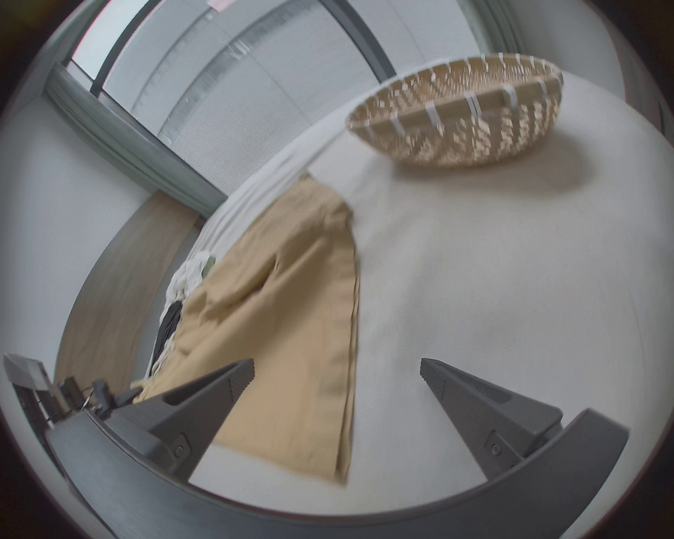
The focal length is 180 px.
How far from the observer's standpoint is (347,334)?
144mm

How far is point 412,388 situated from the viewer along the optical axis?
97 millimetres

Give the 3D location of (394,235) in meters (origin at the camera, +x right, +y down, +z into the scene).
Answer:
(0.052, -0.032, 0.160)

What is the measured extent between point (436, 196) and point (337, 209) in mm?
104

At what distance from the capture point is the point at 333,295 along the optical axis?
0.172 meters

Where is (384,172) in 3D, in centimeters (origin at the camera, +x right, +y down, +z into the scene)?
(6.1, -12.5, 21.4)

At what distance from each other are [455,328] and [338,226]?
145 mm

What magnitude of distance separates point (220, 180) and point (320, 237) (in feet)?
4.462

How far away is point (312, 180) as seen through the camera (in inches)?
12.84

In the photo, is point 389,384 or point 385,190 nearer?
point 389,384

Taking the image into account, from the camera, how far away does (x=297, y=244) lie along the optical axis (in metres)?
0.209

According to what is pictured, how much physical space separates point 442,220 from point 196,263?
65.0cm

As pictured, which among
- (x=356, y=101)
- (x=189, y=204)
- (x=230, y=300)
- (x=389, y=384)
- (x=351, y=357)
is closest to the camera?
(x=389, y=384)

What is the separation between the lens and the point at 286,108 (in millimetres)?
852

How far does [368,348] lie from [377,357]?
0.010m

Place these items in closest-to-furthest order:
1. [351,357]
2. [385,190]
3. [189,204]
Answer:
1. [351,357]
2. [385,190]
3. [189,204]

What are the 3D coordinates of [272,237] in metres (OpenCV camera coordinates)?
(-0.096, -0.048, 0.260)

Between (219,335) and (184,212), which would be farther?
(184,212)

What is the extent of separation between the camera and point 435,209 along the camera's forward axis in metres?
0.143

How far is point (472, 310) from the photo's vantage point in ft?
0.315

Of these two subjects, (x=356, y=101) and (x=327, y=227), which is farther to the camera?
(x=356, y=101)

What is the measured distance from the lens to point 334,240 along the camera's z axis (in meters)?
0.185

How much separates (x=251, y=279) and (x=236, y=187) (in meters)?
1.265
